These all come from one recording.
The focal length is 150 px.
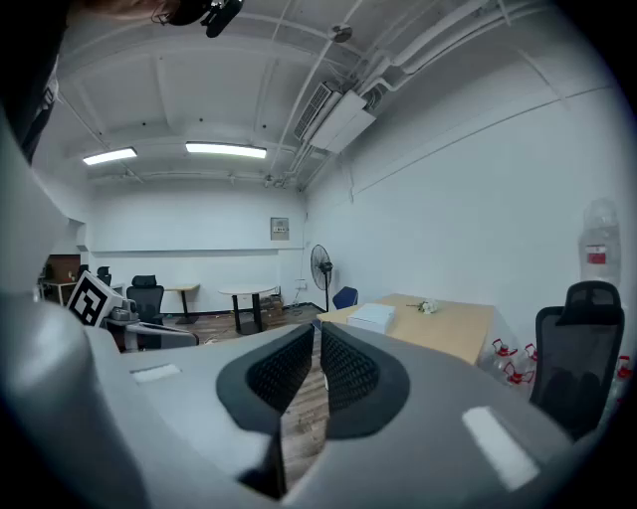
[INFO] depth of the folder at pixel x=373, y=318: 2.9 ft
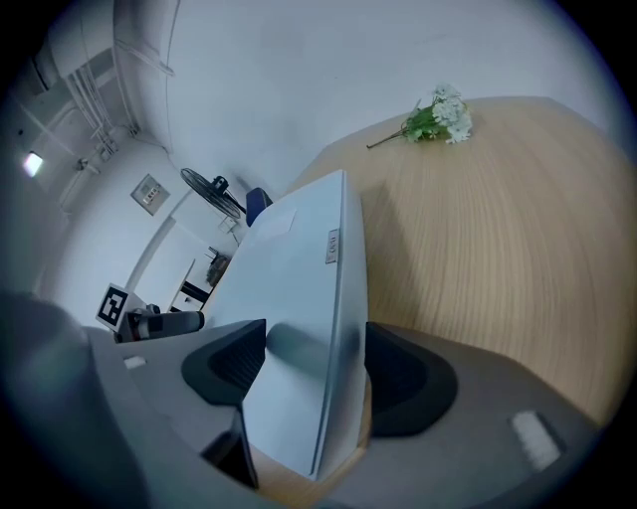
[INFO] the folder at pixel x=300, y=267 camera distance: 0.4 ft
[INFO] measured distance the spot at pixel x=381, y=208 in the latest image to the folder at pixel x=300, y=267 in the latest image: 0.5 ft
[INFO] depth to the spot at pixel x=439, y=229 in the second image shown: 0.4 ft
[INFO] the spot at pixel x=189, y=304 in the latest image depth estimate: 7.6 ft
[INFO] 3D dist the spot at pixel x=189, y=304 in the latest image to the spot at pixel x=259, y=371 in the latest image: 11.2 ft
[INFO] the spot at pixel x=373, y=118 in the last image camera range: 1.7 ft
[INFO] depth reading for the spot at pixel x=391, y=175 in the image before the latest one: 5.7 ft
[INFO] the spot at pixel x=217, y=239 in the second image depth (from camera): 8.6 ft
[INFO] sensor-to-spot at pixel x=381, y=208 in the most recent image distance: 0.7 ft
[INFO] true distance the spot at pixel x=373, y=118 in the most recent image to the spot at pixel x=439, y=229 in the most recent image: 2.3 ft
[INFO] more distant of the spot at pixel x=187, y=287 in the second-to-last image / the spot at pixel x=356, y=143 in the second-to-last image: the spot at pixel x=187, y=287 in the second-to-last image
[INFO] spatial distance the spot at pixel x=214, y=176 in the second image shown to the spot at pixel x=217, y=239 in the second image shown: 4.4 ft
